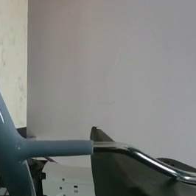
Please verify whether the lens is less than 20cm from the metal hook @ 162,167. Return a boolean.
True

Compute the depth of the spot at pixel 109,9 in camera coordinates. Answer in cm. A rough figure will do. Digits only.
87

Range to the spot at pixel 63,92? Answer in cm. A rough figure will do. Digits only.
88

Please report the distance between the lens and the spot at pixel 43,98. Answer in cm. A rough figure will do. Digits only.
89

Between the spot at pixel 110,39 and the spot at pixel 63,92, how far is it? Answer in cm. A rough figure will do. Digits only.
21

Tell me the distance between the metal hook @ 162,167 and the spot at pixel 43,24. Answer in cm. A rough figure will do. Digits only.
85

